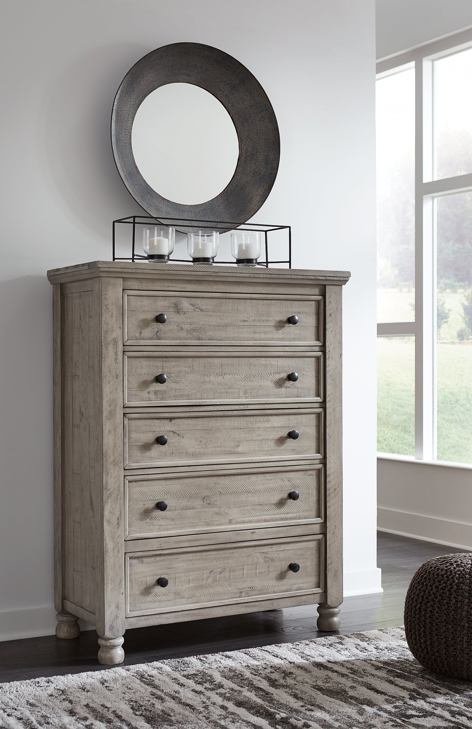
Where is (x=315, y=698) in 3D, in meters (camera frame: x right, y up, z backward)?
(0.21, -0.89, -2.13)

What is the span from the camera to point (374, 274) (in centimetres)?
337

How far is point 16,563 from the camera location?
272cm

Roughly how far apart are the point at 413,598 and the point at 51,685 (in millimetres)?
1042

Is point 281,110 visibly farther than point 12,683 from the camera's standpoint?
Yes

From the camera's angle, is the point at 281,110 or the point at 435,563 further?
the point at 281,110

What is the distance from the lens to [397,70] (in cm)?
470

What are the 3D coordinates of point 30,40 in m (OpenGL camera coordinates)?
(-0.70, 1.10, -2.72)

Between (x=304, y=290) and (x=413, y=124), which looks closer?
(x=304, y=290)

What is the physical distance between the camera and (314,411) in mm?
2727

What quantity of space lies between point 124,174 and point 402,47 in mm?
2434

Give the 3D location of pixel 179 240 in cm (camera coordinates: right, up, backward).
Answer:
(-21, 46, -299)

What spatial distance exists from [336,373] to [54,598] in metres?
1.24

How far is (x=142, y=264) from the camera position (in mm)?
2396

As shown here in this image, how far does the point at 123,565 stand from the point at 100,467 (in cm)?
30

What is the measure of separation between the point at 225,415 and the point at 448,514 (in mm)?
2168

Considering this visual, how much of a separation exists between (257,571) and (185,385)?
66cm

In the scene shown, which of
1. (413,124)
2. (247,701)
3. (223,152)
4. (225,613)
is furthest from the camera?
(413,124)

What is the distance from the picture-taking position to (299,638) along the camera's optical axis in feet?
8.82

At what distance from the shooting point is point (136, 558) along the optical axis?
2.43 metres

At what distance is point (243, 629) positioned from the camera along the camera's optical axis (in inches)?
110

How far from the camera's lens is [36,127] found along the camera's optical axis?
2.75m

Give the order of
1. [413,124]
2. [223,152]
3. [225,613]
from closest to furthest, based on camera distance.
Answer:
1. [225,613]
2. [223,152]
3. [413,124]
